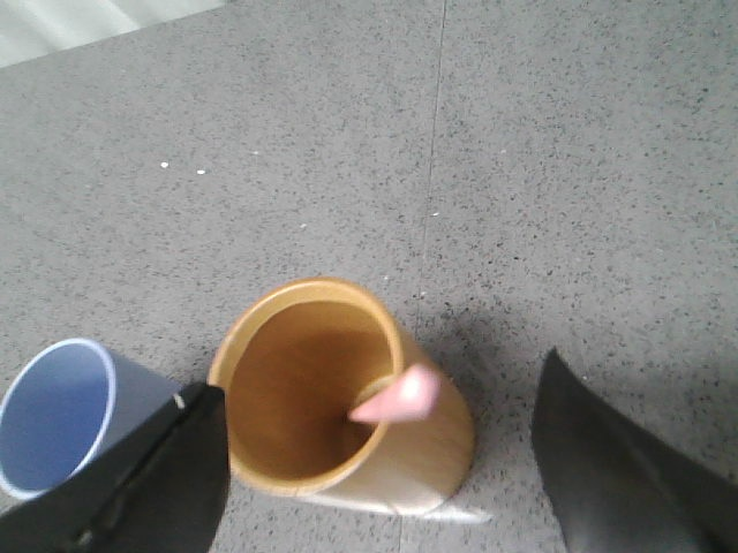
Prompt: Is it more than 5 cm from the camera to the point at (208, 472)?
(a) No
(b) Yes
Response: (b)

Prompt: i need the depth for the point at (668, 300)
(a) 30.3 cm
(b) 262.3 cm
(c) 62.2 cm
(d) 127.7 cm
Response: (a)

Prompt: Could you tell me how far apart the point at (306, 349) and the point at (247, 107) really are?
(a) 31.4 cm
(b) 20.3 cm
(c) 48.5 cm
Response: (a)

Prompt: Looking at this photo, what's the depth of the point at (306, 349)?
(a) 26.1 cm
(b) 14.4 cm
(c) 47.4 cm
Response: (a)

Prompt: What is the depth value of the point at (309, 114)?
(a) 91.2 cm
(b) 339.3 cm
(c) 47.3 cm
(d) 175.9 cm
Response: (c)

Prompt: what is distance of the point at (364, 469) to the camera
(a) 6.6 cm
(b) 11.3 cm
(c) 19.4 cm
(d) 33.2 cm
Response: (c)

